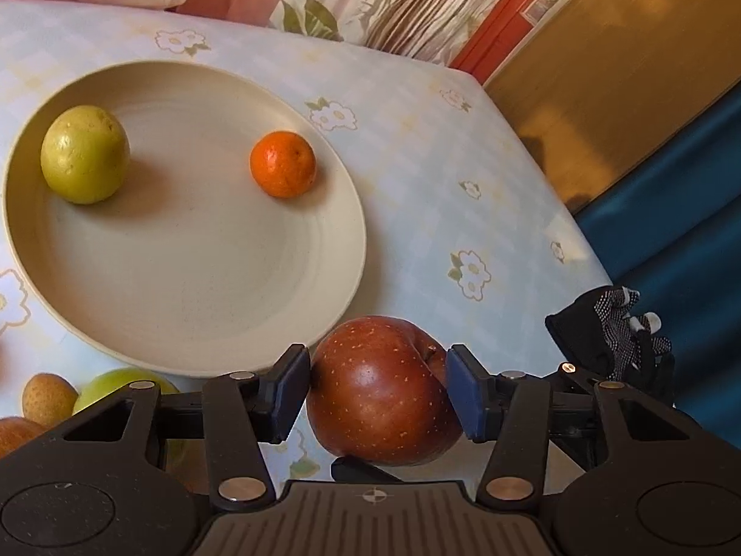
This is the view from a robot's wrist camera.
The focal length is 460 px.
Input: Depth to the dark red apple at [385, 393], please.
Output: approx. 13.8 cm
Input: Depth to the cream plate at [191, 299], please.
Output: approx. 20.3 cm
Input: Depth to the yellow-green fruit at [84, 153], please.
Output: approx. 16.9 cm
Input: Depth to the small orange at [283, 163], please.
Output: approx. 24.6 cm
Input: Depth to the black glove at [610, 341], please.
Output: approx. 35.9 cm
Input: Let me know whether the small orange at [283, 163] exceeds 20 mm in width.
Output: yes
